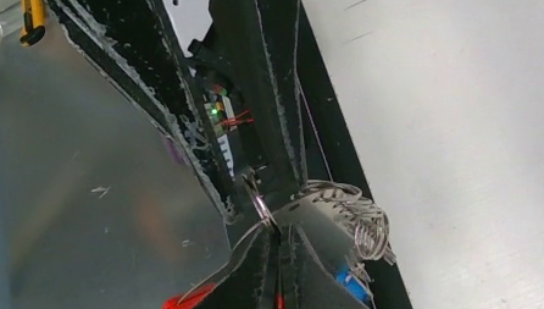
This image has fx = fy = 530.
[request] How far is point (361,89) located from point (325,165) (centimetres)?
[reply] 9.1 centimetres
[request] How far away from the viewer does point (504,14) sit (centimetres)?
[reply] 53.3 centimetres
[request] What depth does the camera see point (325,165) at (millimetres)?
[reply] 561 millimetres
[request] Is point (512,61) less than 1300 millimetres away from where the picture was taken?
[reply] Yes
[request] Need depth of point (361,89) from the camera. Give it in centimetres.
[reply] 56.8 centimetres
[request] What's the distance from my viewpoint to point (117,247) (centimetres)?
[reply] 62.6 centimetres
